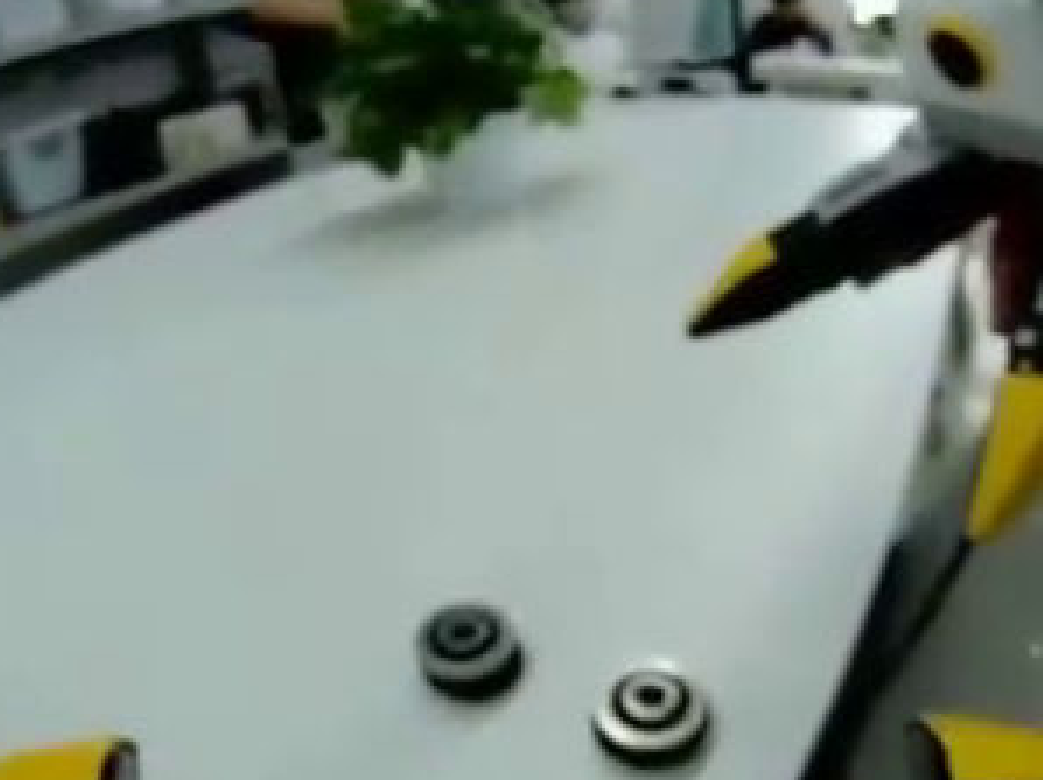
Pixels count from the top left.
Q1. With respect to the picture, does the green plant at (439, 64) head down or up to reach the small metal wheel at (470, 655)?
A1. Down.

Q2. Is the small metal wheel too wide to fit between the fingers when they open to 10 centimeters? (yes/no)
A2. No.

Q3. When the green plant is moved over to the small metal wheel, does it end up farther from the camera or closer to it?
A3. Closer.

